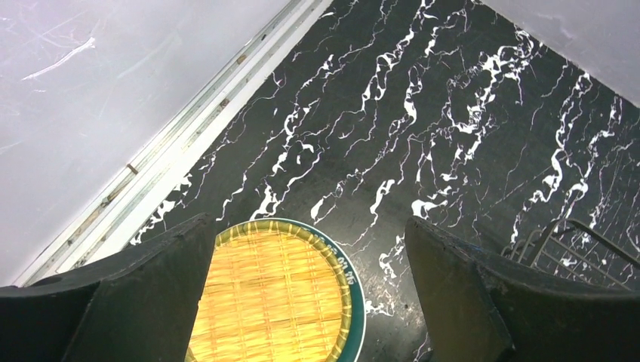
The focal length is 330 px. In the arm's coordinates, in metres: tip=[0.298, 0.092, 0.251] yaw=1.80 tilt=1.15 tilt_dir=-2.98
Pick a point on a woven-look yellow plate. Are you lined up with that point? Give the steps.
Woven-look yellow plate: pixel (276, 311)
Spot straight below the gripper: (282, 252)
Offset right in the image ≈ -0.004 m
Offset up in the image ≈ -0.061 m
Image right, in the arm's axes = (cos(yaw), sin(yaw)) = (cos(1.80), sin(1.80)) = (-0.227, 0.974)
Image up, in the arm's axes = (-sin(yaw), cos(yaw)) = (-0.974, -0.227)
Move = offset right × image right + offset up × image up = -0.004 × (-0.227, 0.974) + (-0.061) × (-0.974, -0.227) = (0.060, 0.010) m
Goal = tip + move = (0.298, 0.092) + (0.060, 0.010) = (0.358, 0.102) m
Distance to move = √(0.060² + 0.010²) = 0.061 m
Lined up (within 0.02 m)? 0.061 ≥ 0.02, so no
